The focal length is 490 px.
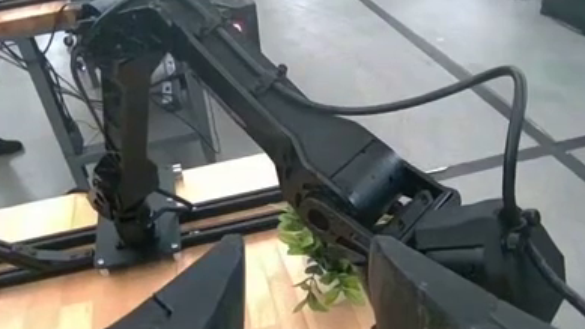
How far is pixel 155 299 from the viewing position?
0.07 meters

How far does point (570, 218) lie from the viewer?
6.299 feet

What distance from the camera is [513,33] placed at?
3.24 metres

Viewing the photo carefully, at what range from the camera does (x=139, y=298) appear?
2.115ft

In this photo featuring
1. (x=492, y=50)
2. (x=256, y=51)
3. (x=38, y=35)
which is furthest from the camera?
(x=492, y=50)

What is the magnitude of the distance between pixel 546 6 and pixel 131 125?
3.55m

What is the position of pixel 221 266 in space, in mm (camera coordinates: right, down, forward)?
(-14, 19, 91)

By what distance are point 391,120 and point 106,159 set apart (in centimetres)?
206.2

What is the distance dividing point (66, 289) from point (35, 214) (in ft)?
0.66

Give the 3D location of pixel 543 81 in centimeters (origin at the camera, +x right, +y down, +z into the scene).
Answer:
(133.9, -44.0, 273.6)

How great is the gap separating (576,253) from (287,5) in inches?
113.96

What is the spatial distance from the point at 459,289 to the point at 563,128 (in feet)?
8.57

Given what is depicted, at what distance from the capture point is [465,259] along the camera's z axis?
291mm

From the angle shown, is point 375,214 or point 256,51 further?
point 256,51

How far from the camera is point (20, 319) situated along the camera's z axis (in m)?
0.63

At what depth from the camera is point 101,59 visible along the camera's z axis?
0.46m

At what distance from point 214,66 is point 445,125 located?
225.0cm

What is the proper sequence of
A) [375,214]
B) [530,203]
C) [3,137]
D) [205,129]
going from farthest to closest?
[3,137], [205,129], [530,203], [375,214]

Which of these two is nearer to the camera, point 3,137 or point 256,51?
point 256,51

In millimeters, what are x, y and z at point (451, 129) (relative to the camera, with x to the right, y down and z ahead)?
(763, -165, 2430)

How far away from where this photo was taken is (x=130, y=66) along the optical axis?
0.47m

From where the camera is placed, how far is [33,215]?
79.3cm

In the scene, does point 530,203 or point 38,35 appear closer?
point 38,35
